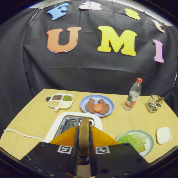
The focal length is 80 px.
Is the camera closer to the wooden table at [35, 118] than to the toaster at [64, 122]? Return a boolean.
False
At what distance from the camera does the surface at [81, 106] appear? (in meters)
0.453 m
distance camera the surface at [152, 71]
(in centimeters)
62.1 cm
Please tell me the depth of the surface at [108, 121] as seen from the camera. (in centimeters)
37.1 cm
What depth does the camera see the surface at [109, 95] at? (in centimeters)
62.0 cm
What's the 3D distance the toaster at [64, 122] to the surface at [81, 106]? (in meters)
0.272 m
